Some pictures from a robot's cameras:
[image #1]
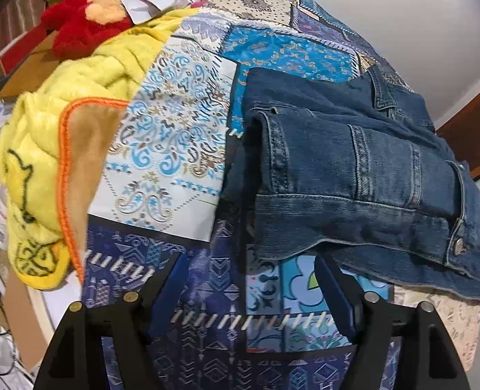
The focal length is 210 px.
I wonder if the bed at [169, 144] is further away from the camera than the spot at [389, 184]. Yes.
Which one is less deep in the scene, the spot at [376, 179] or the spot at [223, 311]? spot at [376, 179]
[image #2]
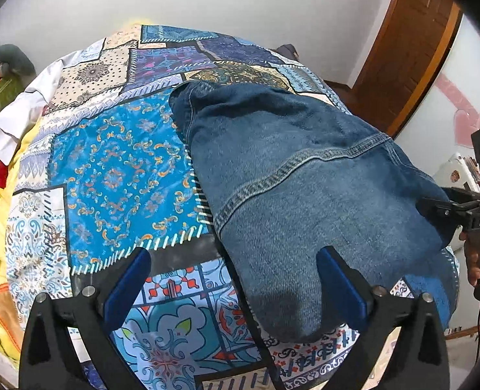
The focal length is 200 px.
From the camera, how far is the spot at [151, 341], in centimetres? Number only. 13.5
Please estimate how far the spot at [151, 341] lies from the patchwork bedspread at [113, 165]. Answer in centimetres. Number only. 24.6
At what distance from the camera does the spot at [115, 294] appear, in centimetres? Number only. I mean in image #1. 14.5
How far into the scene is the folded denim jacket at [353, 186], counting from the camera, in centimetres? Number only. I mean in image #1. 13.0
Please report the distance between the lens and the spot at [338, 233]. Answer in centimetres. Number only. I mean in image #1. 14.3
